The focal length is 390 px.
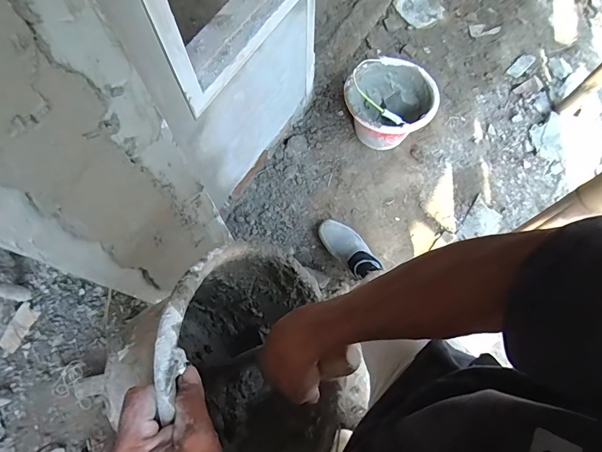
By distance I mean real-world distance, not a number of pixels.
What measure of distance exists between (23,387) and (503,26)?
2091 millimetres

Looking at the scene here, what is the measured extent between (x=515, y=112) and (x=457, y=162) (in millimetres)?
313

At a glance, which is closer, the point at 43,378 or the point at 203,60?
the point at 203,60

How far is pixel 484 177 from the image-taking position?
1333 millimetres

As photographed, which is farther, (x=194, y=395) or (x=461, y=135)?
(x=461, y=135)

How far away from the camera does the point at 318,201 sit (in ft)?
4.286

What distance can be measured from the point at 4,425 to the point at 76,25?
1290 mm

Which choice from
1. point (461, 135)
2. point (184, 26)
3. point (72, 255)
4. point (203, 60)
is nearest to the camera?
point (72, 255)

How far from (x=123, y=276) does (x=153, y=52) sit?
0.371m

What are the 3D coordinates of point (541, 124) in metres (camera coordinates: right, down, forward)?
(0.873, -0.369, 1.398)

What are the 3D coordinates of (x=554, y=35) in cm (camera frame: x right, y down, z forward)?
(104.6, -78.3, 159.3)

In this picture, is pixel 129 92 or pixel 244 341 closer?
pixel 129 92

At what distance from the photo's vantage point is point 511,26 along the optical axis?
1.530 meters

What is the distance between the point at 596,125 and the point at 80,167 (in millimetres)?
1632

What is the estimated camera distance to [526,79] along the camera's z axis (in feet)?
4.779

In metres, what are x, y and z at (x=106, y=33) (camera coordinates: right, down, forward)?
(-0.193, -0.191, 0.400)

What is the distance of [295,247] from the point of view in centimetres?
127.7

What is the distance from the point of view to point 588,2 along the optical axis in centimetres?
165.7

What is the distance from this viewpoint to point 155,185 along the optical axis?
62.6cm

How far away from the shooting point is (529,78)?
146.2 centimetres

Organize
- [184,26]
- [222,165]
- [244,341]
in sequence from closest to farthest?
[244,341], [222,165], [184,26]

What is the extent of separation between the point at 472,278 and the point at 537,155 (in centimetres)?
131.5

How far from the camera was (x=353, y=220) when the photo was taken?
50.74 inches
